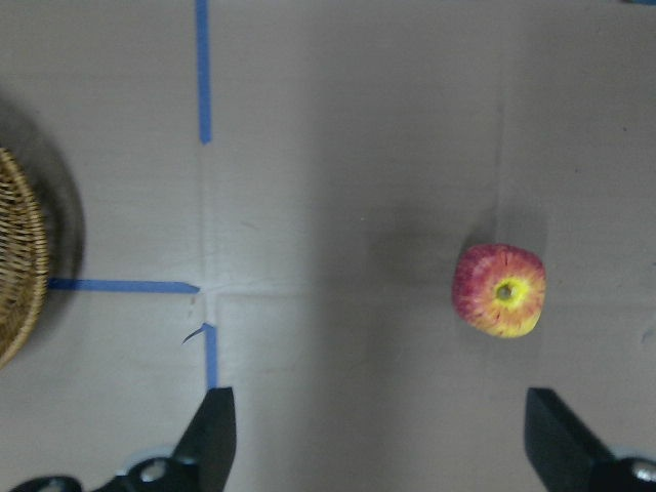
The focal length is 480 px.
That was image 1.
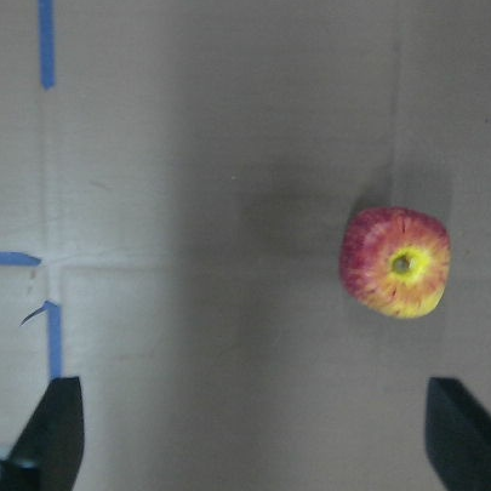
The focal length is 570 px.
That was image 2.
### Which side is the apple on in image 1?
Right

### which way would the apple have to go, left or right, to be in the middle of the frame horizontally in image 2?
Left

